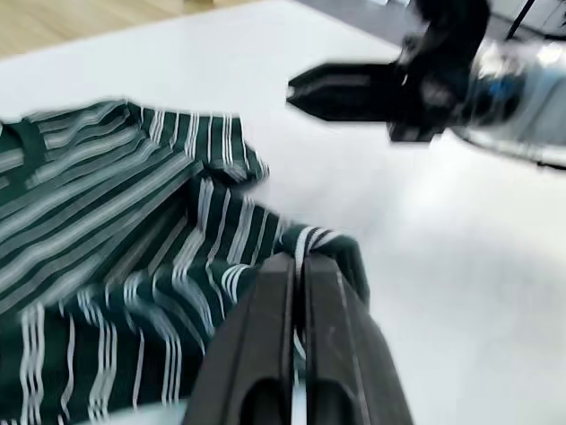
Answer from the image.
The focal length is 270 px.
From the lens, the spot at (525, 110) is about 20.1 centimeters away.
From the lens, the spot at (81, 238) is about 21.4 centimeters away.
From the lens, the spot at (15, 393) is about 14.4 centimeters away.
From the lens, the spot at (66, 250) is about 20.7 centimeters away.
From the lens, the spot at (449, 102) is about 20.4 centimeters away.
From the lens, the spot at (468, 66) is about 19.3 centimeters away.
